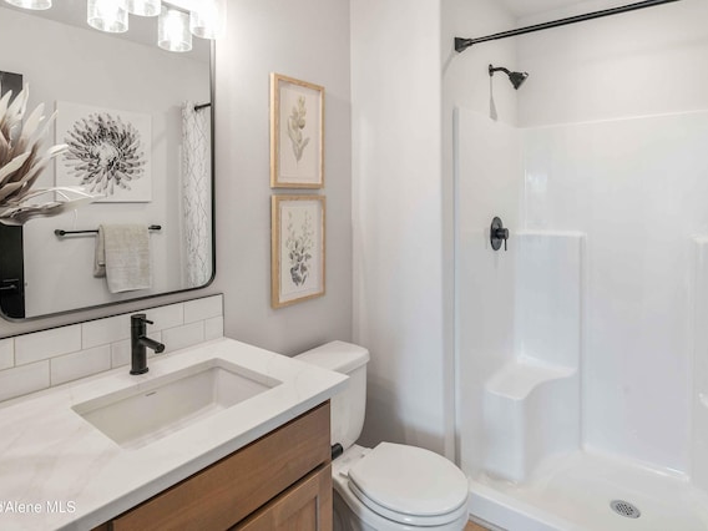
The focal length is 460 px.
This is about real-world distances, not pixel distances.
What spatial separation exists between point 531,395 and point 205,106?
72.7 inches

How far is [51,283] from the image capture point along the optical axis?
45.1 inches

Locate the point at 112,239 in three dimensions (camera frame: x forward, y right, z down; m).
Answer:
(1.25, -0.66, -0.07)

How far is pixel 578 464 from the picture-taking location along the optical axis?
7.55 feet

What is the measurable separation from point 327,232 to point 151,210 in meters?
0.80

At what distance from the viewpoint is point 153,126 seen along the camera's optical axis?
134 cm

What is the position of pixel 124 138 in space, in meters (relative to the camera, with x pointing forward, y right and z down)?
(1.27, -0.64, -0.35)

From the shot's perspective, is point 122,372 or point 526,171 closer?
point 122,372

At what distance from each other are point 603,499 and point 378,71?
6.98 ft

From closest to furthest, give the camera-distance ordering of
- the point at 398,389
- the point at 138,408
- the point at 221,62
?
the point at 138,408, the point at 221,62, the point at 398,389

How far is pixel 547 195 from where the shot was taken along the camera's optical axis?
249 cm

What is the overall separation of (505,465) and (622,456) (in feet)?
2.25

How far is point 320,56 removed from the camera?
1.89 m

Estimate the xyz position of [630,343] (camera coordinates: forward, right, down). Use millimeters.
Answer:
(2288, 1363, 385)

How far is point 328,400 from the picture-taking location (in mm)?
1193

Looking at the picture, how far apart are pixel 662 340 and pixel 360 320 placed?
1441 mm

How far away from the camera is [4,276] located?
41.7 inches

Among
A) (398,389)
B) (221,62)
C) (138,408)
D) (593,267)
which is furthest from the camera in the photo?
(593,267)

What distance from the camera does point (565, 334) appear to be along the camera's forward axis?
243 cm

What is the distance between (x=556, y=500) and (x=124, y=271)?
200cm

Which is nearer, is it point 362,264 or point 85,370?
point 85,370

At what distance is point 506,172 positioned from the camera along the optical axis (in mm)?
2363

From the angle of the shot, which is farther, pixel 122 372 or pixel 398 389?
pixel 398 389
